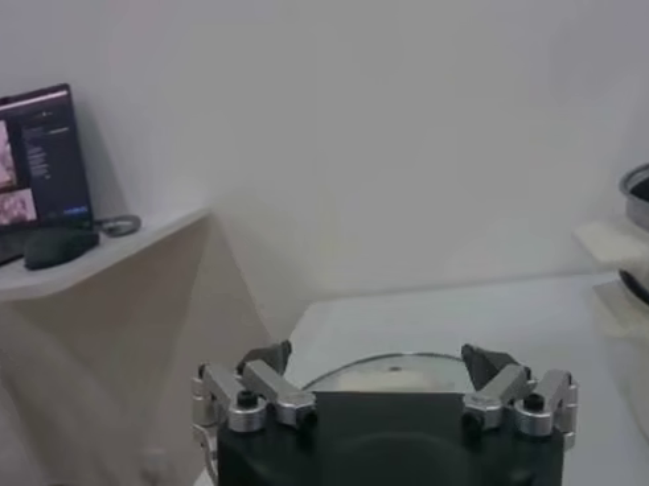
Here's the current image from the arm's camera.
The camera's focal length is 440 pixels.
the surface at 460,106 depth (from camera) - 0.662 metres
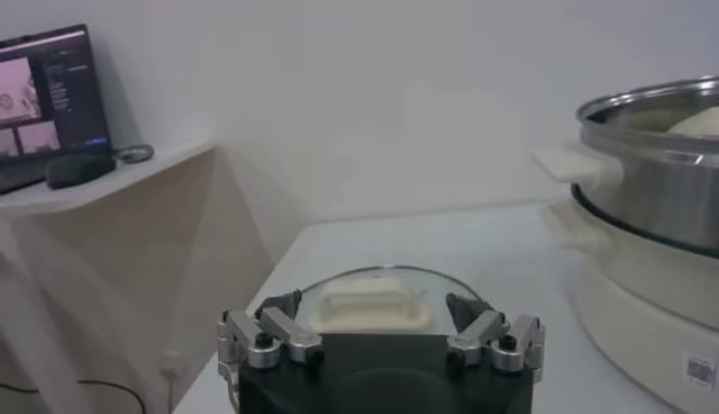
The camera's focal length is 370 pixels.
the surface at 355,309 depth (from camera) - 0.421 metres
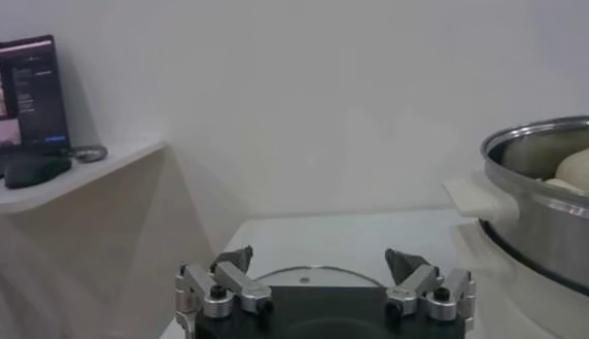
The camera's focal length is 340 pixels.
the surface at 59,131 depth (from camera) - 0.806 metres
